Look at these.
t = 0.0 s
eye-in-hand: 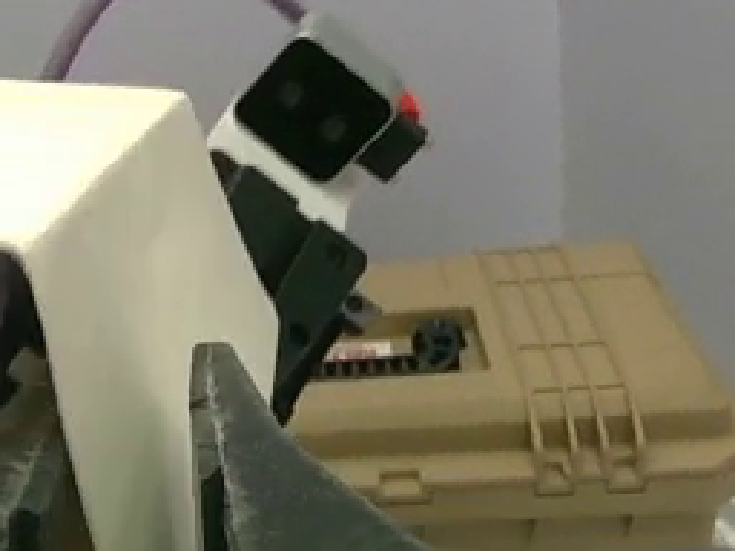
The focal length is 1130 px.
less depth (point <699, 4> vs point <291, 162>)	Point <291, 162>
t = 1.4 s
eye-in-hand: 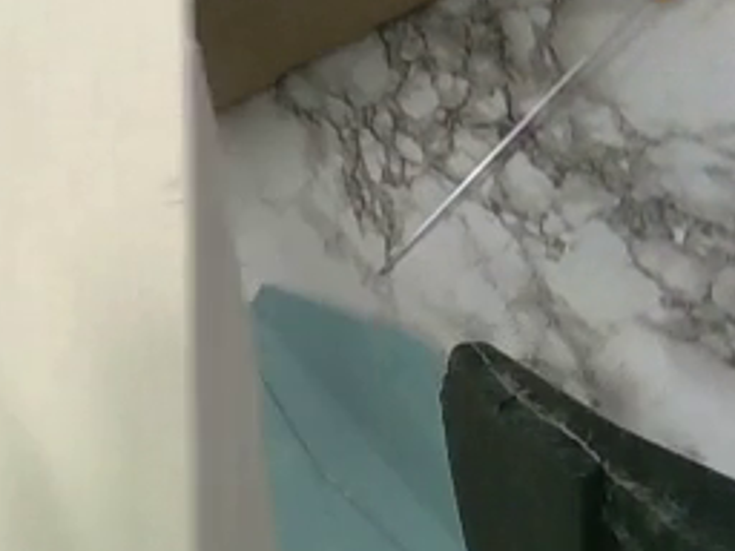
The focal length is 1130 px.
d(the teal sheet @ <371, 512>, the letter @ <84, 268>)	37.9 cm
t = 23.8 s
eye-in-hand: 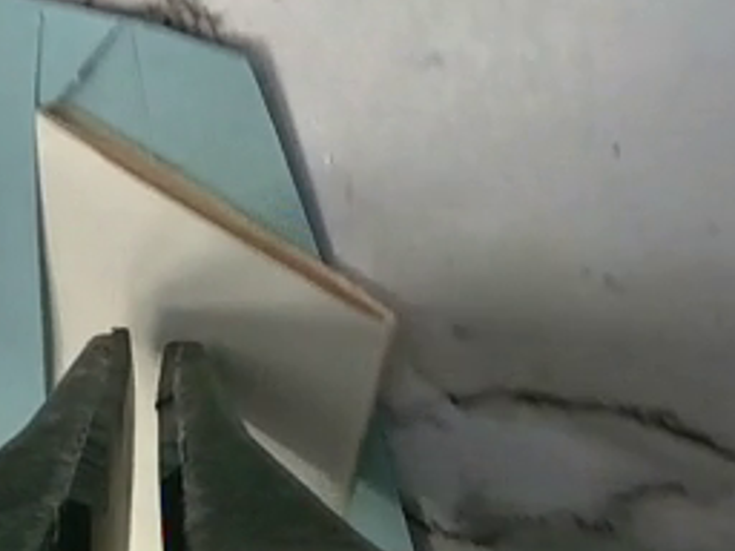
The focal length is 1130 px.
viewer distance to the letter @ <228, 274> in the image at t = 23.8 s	14.1 cm
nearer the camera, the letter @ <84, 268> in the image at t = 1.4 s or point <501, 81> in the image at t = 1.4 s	The letter @ <84, 268> in the image at t = 1.4 s
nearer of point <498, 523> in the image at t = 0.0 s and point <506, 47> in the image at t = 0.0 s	Point <498, 523> in the image at t = 0.0 s
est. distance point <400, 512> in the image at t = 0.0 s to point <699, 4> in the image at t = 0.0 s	79.5 cm
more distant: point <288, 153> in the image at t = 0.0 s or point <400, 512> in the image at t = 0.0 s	Point <288, 153> in the image at t = 0.0 s
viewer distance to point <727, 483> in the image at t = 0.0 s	66.9 cm
